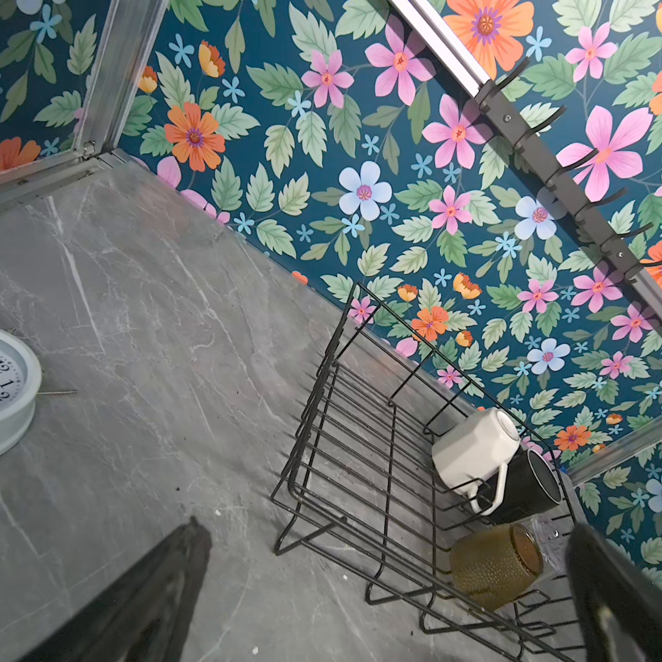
**Question:** A hand reaching in from which edge of the photo is more likely to knock the white mug, left or right? Answer in JSON.
**Answer:** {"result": "right"}

**Question:** When the white mug is dragged toward the photo's centre, which side of it leads, right or left? Answer in JSON.
**Answer:** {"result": "left"}

